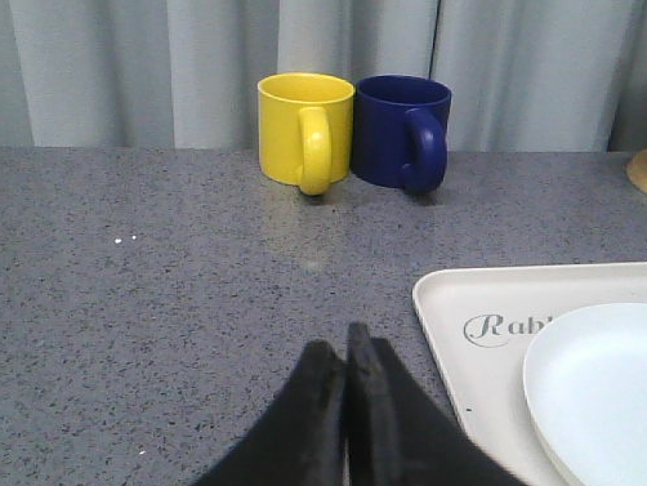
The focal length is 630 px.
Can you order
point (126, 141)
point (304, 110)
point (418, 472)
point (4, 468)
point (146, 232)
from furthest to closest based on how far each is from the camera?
point (126, 141)
point (304, 110)
point (146, 232)
point (4, 468)
point (418, 472)

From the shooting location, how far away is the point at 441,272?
43.9 cm

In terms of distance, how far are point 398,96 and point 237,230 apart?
0.724ft

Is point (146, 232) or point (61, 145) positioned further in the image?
point (61, 145)

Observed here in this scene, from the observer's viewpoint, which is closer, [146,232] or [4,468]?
[4,468]

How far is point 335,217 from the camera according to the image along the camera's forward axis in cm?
53.0

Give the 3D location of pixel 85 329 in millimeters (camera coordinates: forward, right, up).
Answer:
(395, -145, -53)

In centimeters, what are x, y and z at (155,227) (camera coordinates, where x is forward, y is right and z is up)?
(50.7, -13.3, 1.2)

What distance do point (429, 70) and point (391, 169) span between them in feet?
0.422

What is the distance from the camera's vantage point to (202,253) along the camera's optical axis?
1.557 feet

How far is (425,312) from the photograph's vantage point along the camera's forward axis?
0.415 metres

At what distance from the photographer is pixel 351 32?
618 mm

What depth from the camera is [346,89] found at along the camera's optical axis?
22.94 inches

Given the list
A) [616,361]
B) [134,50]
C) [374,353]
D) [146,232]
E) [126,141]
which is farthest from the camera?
[126,141]

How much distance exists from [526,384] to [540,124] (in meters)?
0.405

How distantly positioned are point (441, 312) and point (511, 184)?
229 millimetres

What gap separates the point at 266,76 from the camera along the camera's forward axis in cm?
63.3

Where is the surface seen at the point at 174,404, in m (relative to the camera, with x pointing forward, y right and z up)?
(0.343, -0.079, -0.086)

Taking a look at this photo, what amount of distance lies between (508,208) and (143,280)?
12.36 inches

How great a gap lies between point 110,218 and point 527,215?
0.350 meters

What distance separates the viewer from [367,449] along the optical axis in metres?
0.093

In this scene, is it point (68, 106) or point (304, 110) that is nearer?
point (304, 110)

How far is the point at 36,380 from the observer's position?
1.171 feet
